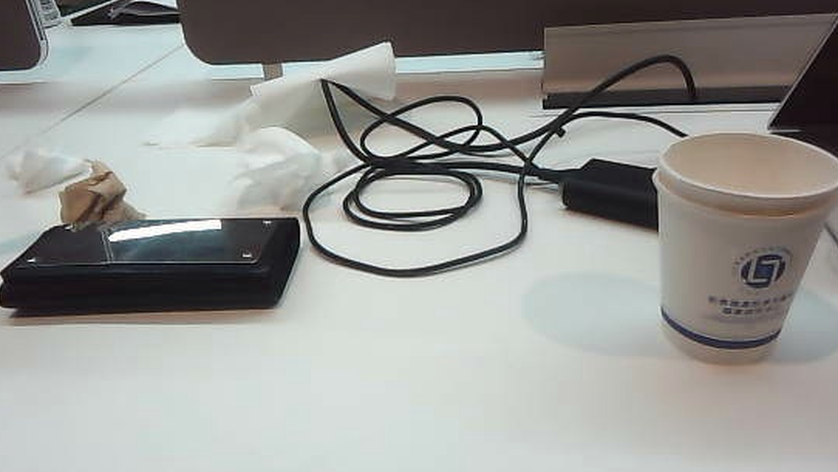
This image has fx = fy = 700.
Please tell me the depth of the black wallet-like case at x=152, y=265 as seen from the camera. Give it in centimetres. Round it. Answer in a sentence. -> The black wallet-like case at x=152, y=265 lies at roughly 43 centimetres from the camera.
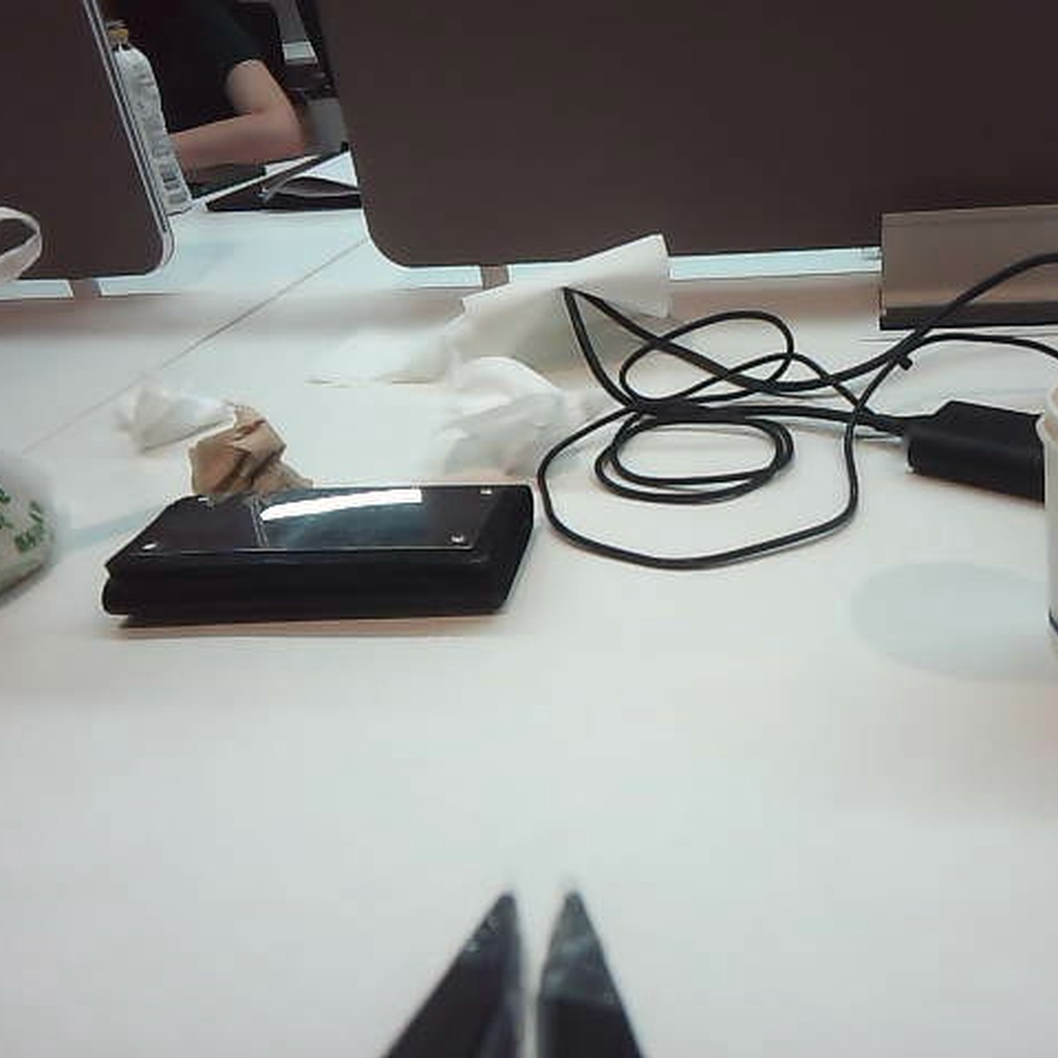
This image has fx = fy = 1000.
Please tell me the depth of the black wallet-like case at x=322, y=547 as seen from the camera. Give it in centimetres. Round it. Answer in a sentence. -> The black wallet-like case at x=322, y=547 lies at roughly 43 centimetres from the camera.
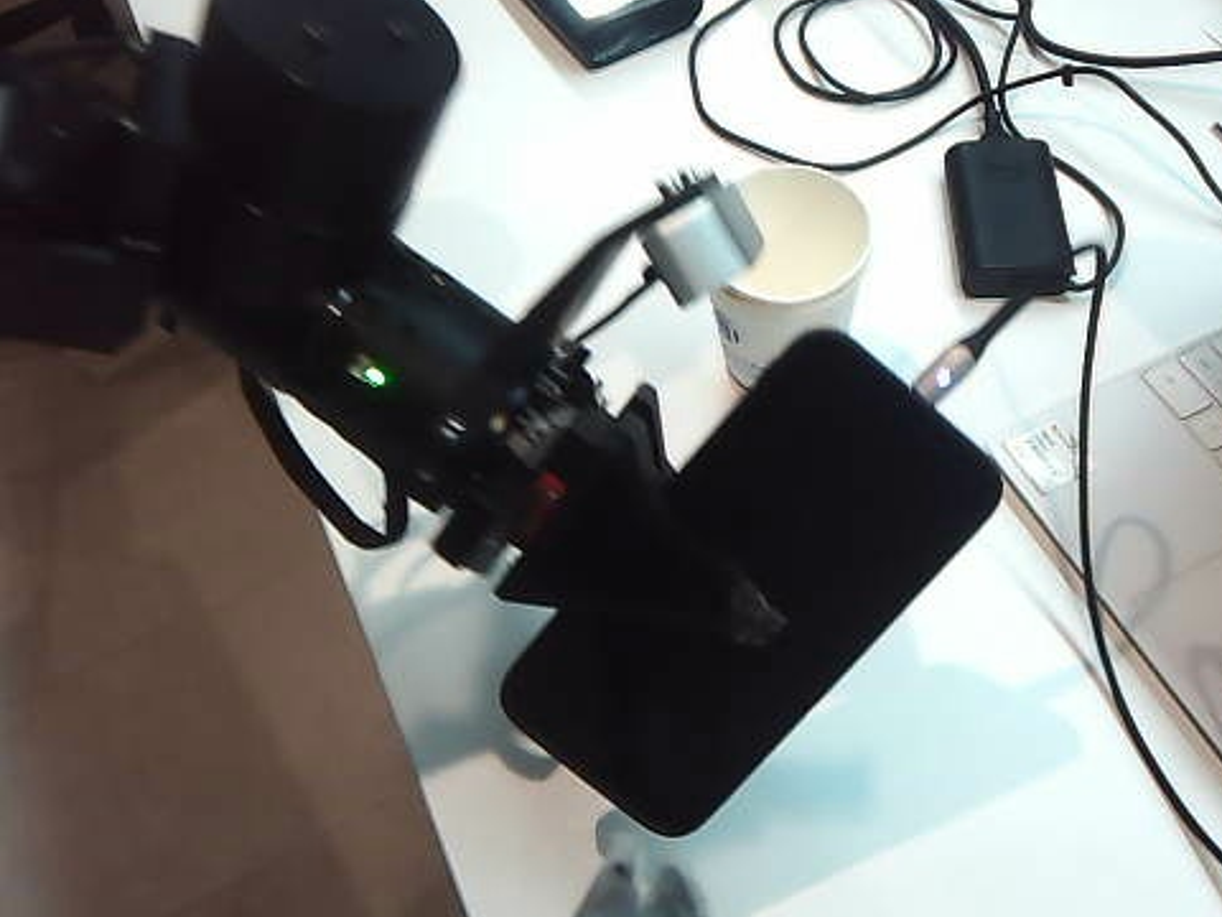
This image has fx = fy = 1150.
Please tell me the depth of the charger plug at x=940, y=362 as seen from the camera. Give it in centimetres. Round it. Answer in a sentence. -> The charger plug at x=940, y=362 lies at roughly 51 centimetres from the camera.
